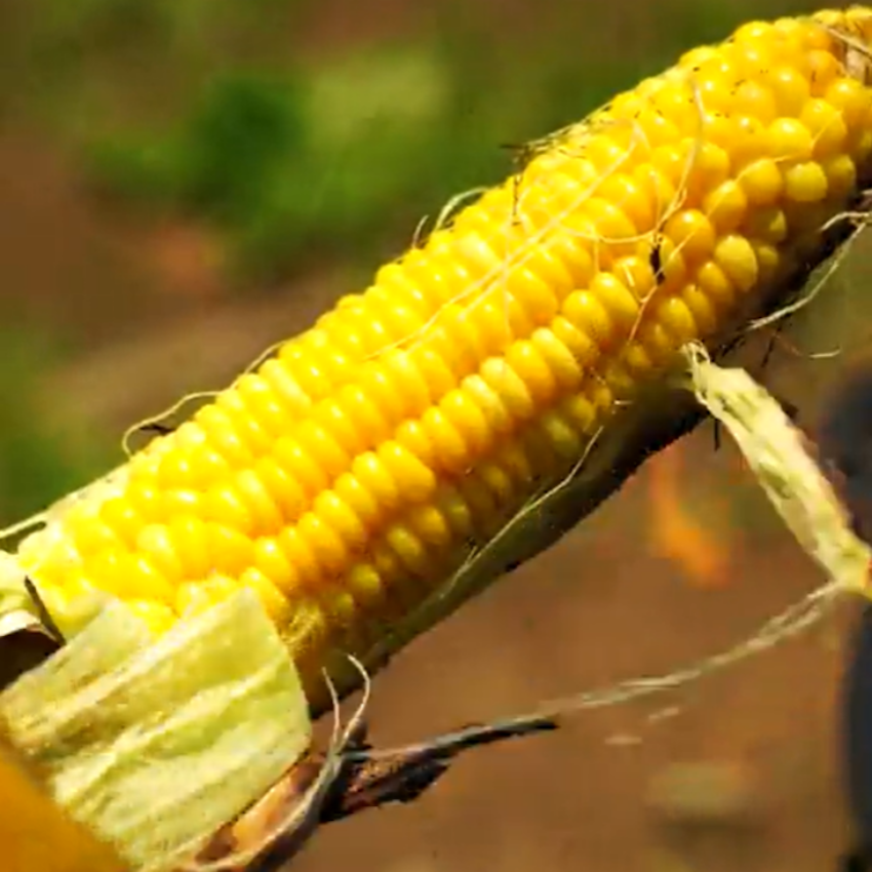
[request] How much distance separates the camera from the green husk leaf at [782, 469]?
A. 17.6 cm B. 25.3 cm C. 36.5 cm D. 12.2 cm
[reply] C. 36.5 cm
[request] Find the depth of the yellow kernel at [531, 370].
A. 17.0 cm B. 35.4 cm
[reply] B. 35.4 cm
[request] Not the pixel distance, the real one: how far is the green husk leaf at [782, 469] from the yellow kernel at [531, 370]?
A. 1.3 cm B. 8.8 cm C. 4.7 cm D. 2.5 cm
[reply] C. 4.7 cm
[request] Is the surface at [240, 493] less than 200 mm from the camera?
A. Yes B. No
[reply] B. No
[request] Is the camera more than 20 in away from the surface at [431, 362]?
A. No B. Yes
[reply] A. No
